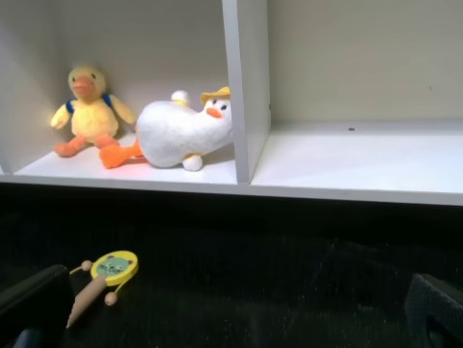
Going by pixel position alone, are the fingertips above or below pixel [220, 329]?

In the image, the fingertips are above pixel [220, 329].

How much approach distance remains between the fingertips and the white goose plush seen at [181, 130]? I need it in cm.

Projected onto the approach axis, the distance from the fingertips to the white goose plush seen at [181, 130] comes to 25.1 cm.

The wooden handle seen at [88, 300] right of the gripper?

No.

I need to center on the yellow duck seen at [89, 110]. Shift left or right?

To line up with the yellow duck seen at [89, 110], the gripper must shift left.

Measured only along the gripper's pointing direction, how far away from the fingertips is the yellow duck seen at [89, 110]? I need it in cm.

Projected onto the approach axis, the distance from the fingertips to the yellow duck seen at [89, 110] comes to 36.1 cm.

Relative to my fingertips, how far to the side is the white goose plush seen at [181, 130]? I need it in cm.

The TCP must translate sideways to align with the white goose plush seen at [181, 130], by 5.0 cm left.

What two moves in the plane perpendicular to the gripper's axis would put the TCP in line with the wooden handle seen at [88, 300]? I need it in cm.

The in-plane displacement from the gripper axis to the wooden handle seen at [88, 300] amounts to 13.2 cm left and 17.4 cm down.

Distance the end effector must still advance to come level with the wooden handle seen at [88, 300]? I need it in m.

In the pointing direction, the distance still to close between the jaws and the wooden handle seen at [88, 300] is 0.135 m.

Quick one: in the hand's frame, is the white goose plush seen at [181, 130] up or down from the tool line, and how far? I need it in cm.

The gripper's vertical error to the white goose plush seen at [181, 130], expressed in its own frame, is 4.5 cm down.

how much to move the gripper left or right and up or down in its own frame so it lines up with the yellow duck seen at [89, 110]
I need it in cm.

The in-plane displacement from the gripper axis to the yellow duck seen at [89, 110] amounts to 19.7 cm left and 5.6 cm down.

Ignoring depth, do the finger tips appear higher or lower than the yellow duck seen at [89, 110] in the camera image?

In the camera image, the finger tips appear lower than the yellow duck seen at [89, 110].

